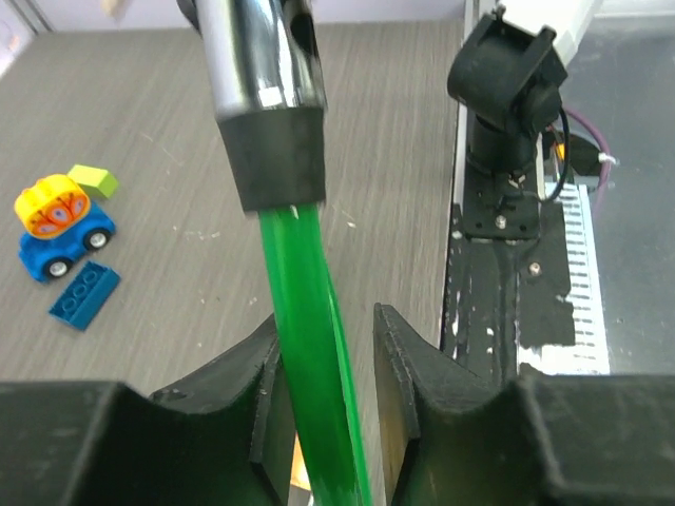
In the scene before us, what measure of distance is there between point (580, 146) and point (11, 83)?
80.6 centimetres

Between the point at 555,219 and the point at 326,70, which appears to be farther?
the point at 326,70

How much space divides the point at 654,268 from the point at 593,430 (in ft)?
1.437

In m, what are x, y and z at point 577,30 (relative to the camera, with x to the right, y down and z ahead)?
(0.181, -0.168, 0.338)

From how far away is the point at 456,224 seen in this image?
0.444 metres

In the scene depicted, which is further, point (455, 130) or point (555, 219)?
point (455, 130)

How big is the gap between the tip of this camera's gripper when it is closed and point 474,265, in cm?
29.6

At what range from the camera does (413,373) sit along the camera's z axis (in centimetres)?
8.4

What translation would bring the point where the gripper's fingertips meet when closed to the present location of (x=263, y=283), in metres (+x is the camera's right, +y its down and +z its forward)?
(-0.071, 0.010, 0.294)

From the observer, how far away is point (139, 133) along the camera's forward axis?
592 millimetres

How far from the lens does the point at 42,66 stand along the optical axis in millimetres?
715

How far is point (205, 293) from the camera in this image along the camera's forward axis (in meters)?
0.447

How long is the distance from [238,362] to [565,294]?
14.38 inches

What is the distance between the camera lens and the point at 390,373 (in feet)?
0.288

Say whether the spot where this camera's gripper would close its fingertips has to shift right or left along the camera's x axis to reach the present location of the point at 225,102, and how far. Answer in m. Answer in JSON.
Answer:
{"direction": "left", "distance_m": 0.019}

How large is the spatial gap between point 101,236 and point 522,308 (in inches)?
16.92

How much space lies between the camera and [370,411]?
363 millimetres

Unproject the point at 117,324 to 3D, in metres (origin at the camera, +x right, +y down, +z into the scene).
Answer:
(-0.214, 0.069, 0.444)

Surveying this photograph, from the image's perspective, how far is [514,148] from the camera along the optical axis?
41.9 cm

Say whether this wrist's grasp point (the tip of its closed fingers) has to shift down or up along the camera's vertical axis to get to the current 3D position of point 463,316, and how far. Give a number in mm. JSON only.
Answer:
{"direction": "down", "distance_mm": 37}

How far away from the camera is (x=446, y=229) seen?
444 mm

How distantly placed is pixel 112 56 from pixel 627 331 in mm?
767

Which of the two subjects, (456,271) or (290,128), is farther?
(456,271)

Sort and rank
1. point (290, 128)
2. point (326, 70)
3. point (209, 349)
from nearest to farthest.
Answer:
1. point (290, 128)
2. point (209, 349)
3. point (326, 70)

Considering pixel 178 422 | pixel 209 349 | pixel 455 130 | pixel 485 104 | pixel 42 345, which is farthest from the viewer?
pixel 455 130

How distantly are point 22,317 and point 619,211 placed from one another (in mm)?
598

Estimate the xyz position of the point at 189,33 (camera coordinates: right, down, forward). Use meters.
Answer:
(-0.229, -0.340, 0.705)
